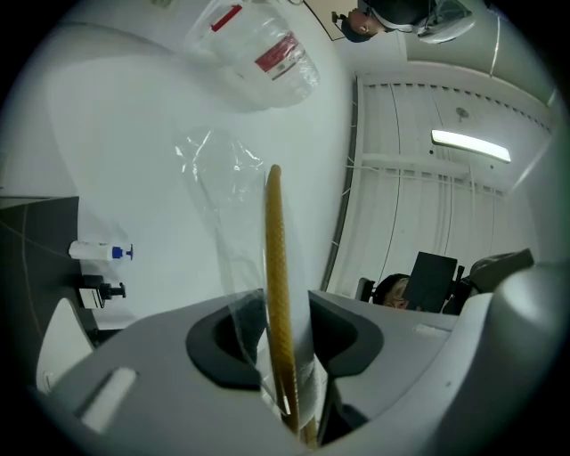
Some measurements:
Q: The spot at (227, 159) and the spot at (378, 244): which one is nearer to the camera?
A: spot at (227, 159)
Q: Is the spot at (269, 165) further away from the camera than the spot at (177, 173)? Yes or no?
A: Yes.
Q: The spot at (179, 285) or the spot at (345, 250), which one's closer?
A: spot at (179, 285)
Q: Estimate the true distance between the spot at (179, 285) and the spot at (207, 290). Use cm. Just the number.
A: 11.7
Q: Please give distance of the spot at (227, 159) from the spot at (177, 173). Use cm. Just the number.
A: 18.4
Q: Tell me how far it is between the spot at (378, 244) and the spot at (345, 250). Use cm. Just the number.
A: 42.8
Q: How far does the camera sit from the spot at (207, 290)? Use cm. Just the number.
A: 46.6
